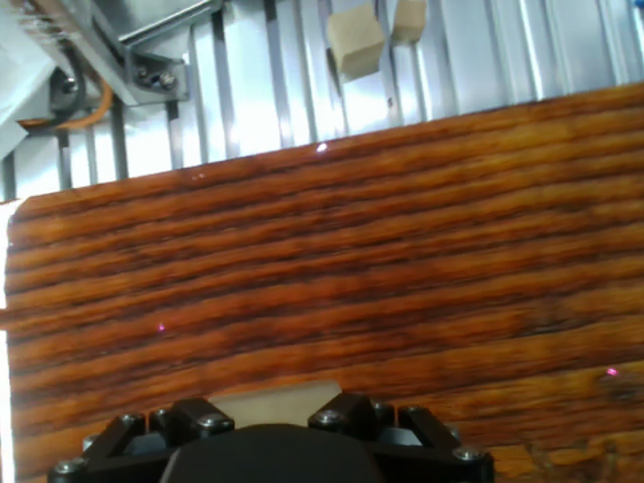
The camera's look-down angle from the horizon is 82 degrees.
